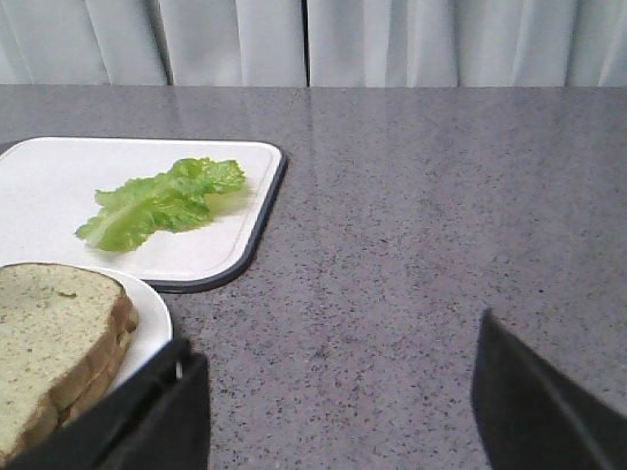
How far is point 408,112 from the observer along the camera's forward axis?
2.256 feet

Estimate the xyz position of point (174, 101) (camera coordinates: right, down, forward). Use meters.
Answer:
(-0.181, -0.174, 0.743)

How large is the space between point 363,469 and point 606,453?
0.253 meters

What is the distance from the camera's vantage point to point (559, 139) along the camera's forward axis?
0.607 meters

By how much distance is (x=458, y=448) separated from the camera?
31.0cm

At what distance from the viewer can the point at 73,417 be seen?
1.043 feet

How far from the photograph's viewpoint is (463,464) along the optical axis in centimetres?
30.2

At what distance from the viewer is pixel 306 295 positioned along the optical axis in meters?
0.419

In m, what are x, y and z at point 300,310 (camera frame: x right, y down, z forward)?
(-0.009, 0.054, 0.405)

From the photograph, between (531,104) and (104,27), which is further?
(104,27)

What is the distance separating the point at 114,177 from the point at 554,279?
1.365ft

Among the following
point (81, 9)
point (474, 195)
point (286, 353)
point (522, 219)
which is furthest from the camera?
point (81, 9)

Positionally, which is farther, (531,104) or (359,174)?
(531,104)

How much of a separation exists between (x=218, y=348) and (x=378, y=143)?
327mm

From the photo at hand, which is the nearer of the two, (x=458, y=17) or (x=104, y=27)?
(x=458, y=17)

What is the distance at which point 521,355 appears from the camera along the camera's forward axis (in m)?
0.098

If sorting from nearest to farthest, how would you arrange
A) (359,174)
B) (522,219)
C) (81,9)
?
(522,219) < (359,174) < (81,9)

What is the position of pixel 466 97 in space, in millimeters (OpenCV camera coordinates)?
(195, -176, 719)

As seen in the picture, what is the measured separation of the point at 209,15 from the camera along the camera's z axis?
0.745 metres

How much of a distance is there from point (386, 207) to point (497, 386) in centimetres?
41.6

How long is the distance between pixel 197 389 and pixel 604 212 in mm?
472

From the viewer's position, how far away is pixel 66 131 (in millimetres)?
677

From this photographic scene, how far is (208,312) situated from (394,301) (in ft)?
0.439
